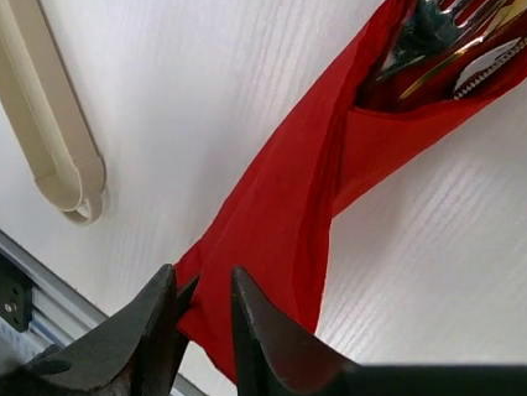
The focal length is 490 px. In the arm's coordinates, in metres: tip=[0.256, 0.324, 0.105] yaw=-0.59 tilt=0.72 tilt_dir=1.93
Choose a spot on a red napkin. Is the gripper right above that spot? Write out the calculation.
Red napkin: at (333, 149)
Going straight down, the gripper lands at: (259, 226)
Offset right in the image ≈ 0.019 m
Offset up in the image ≈ 0.031 m
Image right, in the arm's axes = (cos(yaw), sin(yaw)) = (cos(-0.59), sin(-0.59)) = (0.831, -0.556)
Image up, in the arm's axes = (-sin(yaw), cos(yaw)) = (0.556, 0.831)
Move = offset right × image right + offset up × image up = 0.019 × (0.831, -0.556) + 0.031 × (0.556, 0.831) = (0.033, 0.015) m
Goal = tip + move = (0.256, 0.324) + (0.033, 0.015) = (0.289, 0.339) m
Distance to move = √(0.033² + 0.015²) = 0.036 m
Lined up (within 0.02 m)? 0.036 ≥ 0.02, so no
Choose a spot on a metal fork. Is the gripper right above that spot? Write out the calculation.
Metal fork: at (434, 27)
Going straight down, the gripper lands at: (259, 226)
Offset right in the image ≈ 0.037 m
Offset up in the image ≈ 0.067 m
Image right, in the arm's axes = (cos(yaw), sin(yaw)) = (cos(-0.59), sin(-0.59)) = (0.831, -0.556)
Image up, in the arm's axes = (-sin(yaw), cos(yaw)) = (0.556, 0.831)
Move = offset right × image right + offset up × image up = 0.037 × (0.831, -0.556) + 0.067 × (0.556, 0.831) = (0.068, 0.035) m
Goal = tip + move = (0.256, 0.324) + (0.068, 0.035) = (0.324, 0.359) m
Distance to move = √(0.068² + 0.035²) = 0.076 m
Lined up (within 0.02 m)? 0.076 ≥ 0.02, so no
